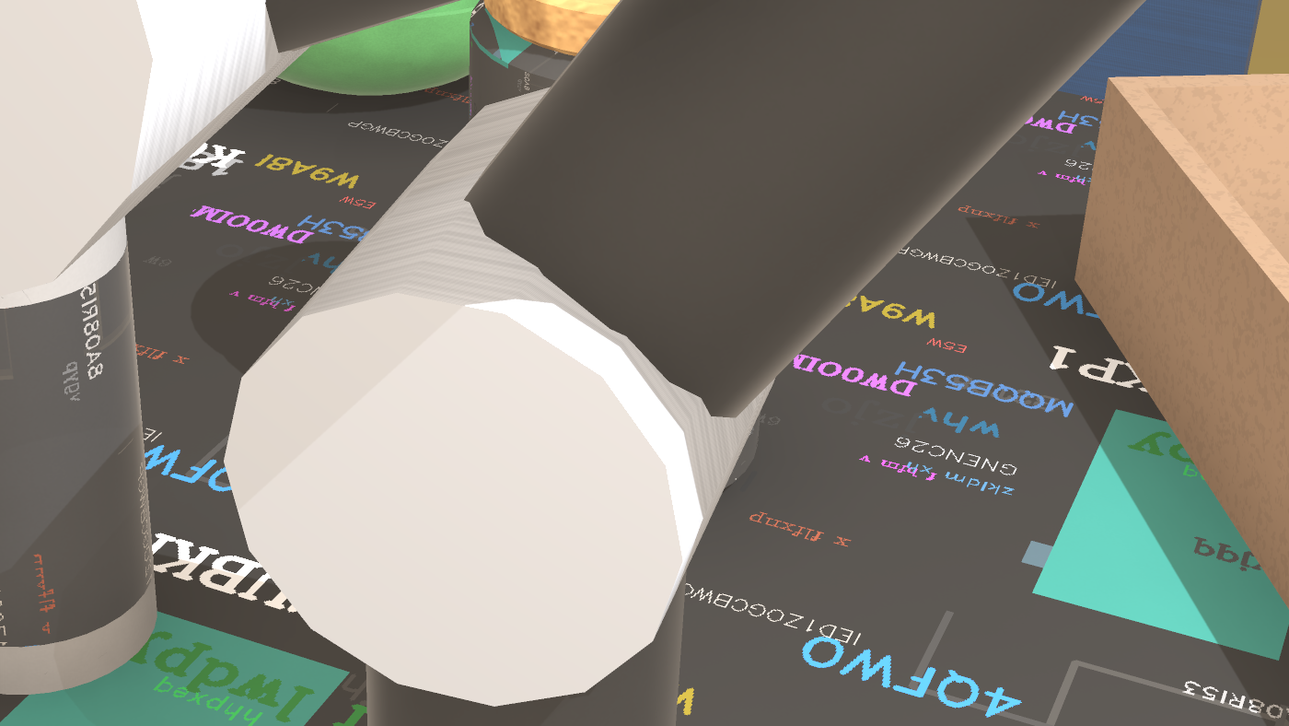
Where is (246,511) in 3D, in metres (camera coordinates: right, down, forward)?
(-0.067, 0.025, 0.379)

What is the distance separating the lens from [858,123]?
12.92 inches

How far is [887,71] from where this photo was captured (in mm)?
322

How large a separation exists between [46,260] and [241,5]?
3.8 centimetres

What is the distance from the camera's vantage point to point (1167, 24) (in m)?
2.337

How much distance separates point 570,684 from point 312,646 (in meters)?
0.212

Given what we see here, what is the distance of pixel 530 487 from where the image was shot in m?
0.360

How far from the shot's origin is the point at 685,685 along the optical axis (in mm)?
570

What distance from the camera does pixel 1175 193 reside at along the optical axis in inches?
26.62

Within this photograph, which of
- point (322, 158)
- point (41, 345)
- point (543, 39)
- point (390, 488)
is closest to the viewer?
point (390, 488)

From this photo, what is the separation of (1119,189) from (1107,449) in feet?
0.313

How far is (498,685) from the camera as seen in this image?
38.2cm

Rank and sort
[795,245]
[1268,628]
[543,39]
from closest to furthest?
[795,245]
[543,39]
[1268,628]

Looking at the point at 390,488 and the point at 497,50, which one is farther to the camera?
the point at 497,50

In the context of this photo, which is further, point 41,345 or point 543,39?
point 543,39

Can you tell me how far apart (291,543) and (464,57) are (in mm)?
479

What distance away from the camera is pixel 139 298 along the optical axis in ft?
2.378

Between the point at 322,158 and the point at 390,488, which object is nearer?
the point at 390,488

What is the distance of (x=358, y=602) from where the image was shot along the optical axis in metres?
0.382

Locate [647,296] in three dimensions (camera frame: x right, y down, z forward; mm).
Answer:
(1, -10, 351)

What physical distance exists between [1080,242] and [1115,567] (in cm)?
19.6

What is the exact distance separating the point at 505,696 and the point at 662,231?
0.090m

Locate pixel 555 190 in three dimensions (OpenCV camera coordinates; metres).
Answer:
(-0.014, -0.027, 0.355)
